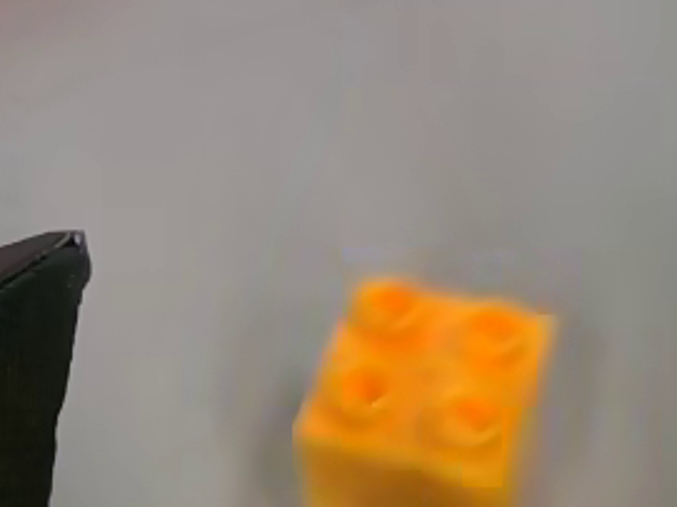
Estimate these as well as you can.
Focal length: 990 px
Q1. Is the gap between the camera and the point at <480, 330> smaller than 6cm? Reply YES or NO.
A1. NO

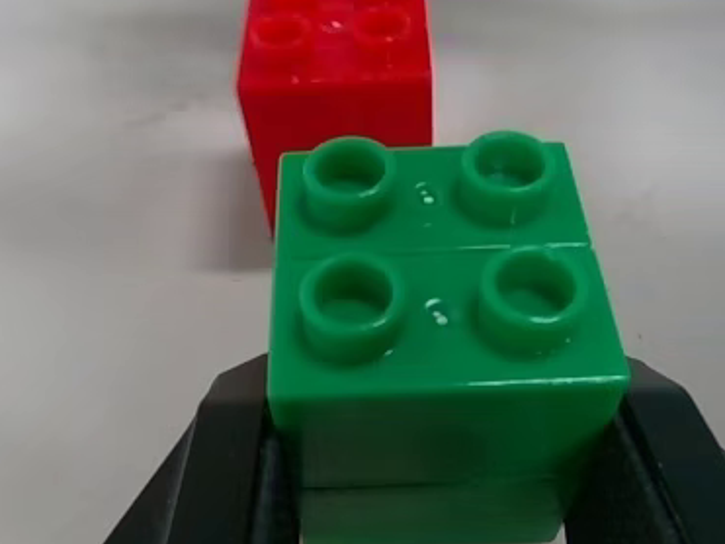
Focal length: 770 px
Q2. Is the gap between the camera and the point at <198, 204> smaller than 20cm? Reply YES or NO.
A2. YES

